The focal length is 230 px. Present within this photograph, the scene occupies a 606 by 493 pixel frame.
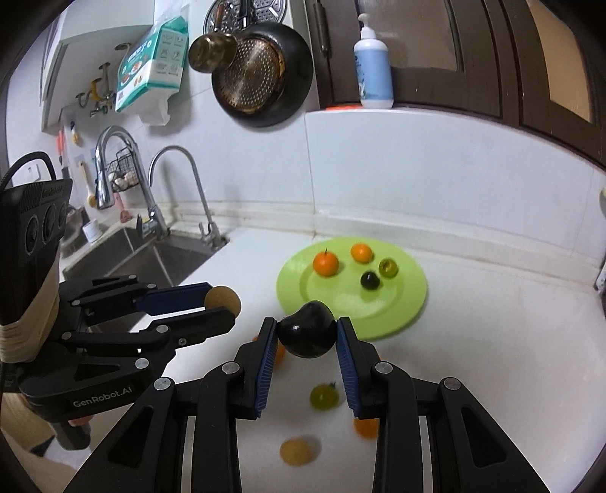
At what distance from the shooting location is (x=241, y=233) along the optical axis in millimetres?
529

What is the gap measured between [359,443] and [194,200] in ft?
2.244

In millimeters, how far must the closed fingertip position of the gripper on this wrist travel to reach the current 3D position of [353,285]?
220

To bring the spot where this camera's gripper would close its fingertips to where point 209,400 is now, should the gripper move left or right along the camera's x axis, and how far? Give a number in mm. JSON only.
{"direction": "left", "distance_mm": 30}

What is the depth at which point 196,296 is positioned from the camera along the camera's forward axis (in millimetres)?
153

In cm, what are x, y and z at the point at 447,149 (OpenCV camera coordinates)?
(22.4, -17.6, 29.2)

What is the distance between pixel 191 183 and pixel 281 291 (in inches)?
18.51

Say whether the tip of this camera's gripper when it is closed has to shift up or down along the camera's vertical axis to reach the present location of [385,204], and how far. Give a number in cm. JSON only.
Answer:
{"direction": "up", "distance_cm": 13.9}

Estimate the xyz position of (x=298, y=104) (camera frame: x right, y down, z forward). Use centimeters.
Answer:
(-1.3, -27.1, 34.0)

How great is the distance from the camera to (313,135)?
376 millimetres

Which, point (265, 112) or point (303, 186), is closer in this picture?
point (265, 112)

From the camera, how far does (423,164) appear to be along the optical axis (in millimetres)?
325

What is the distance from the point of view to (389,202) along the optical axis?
392 millimetres

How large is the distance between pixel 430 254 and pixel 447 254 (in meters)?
0.036

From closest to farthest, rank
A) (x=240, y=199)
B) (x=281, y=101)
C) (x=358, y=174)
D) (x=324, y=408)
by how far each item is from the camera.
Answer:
1. (x=324, y=408)
2. (x=281, y=101)
3. (x=358, y=174)
4. (x=240, y=199)

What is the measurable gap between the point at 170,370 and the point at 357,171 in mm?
427

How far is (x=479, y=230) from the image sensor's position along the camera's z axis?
33.3 centimetres

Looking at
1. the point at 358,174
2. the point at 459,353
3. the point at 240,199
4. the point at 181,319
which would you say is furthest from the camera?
the point at 240,199

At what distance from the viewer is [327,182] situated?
424 millimetres

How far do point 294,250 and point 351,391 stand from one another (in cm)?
37.7

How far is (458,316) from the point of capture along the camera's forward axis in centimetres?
26.2

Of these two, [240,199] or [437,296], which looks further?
[240,199]

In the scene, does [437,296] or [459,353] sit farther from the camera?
[437,296]

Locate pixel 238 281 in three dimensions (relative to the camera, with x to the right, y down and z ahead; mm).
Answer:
(-115, 36, 384)

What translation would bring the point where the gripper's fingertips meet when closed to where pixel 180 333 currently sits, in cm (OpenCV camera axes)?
(-6.8, 0.2, -2.3)

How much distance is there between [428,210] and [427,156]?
96 mm

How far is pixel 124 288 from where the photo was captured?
0.125 meters
